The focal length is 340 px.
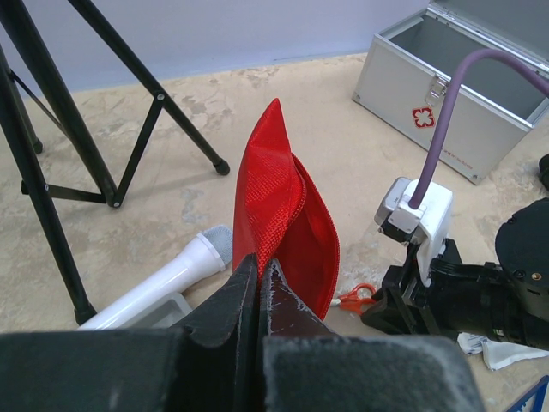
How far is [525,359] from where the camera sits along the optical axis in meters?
0.369

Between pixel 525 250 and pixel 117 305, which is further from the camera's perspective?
pixel 117 305

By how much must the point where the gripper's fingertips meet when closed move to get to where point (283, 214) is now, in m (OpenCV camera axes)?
(0.010, -0.022, 0.003)

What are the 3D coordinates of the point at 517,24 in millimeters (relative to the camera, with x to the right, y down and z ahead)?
(372, -288, 518)

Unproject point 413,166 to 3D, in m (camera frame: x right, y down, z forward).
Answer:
(0.206, -0.065, 0.515)

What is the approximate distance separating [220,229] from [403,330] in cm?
21.4

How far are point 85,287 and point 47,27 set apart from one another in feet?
1.257

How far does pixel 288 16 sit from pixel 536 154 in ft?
1.617

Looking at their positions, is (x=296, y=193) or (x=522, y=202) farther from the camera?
(x=522, y=202)

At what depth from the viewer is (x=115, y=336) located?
0.111ft

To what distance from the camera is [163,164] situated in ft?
1.515

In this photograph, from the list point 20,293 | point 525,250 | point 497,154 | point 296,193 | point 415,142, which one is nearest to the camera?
point 296,193

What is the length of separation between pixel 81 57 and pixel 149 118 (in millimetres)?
301

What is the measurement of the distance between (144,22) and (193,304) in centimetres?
43.7

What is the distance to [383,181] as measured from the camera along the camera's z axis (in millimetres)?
491

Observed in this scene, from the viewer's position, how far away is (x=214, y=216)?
426mm

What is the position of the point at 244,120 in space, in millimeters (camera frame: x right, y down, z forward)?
(-57, -139, 529)

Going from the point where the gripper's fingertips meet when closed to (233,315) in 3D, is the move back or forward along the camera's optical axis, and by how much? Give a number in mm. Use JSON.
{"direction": "back", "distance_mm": 64}

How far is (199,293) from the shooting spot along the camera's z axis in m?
0.369

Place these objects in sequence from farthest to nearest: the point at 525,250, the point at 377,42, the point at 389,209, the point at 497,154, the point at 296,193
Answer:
1. the point at 377,42
2. the point at 497,154
3. the point at 389,209
4. the point at 525,250
5. the point at 296,193

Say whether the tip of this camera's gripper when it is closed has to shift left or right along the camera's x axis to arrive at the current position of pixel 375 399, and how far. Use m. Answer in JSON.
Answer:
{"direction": "right", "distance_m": 0.017}

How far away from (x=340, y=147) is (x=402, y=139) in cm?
11.3

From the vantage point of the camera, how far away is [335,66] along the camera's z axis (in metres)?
0.641

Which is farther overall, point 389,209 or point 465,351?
point 465,351

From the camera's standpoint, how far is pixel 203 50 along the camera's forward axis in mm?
583

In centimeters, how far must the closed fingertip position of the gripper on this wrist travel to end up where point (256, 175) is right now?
4.6

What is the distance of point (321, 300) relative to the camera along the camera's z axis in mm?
189
